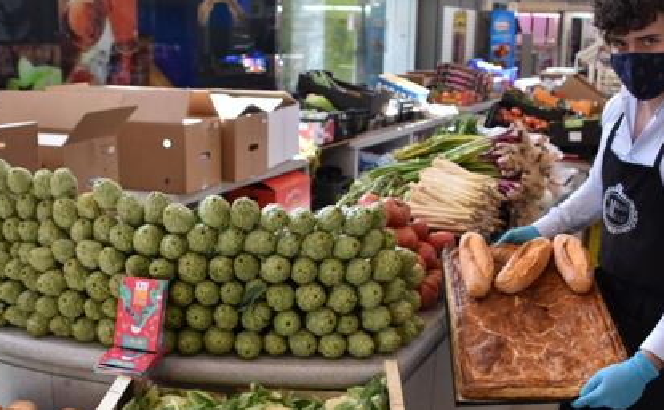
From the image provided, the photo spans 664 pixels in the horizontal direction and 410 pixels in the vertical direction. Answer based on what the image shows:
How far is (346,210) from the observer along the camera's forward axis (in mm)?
2212

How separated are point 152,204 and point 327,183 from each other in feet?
12.8

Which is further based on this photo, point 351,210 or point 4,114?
point 4,114

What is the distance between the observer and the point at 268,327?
6.96 feet

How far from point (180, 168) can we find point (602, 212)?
2.17 m

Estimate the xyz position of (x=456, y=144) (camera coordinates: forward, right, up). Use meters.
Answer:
(4.37, 0.73, 0.35)

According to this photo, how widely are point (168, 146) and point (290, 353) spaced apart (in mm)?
1977

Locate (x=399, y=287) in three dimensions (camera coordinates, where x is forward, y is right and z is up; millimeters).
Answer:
(2130, 194, -238)

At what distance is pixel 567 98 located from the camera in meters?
9.14

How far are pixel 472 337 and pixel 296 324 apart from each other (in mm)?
486

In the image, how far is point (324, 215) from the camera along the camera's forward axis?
6.91 ft

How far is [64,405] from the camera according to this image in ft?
7.32

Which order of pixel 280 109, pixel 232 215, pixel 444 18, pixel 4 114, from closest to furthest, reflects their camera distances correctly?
pixel 232 215 < pixel 4 114 < pixel 280 109 < pixel 444 18

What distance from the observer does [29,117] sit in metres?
3.89

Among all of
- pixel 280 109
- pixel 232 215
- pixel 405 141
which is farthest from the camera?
pixel 405 141

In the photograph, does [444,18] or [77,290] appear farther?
[444,18]

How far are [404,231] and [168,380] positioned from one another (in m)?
1.01

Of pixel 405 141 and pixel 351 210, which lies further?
pixel 405 141

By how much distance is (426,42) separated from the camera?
41.8ft

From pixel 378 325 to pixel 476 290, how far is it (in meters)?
0.31

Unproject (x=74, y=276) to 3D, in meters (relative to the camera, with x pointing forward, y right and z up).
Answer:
(2.10, -0.74, -0.20)

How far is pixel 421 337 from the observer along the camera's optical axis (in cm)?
229

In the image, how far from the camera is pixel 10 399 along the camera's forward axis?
2297 mm
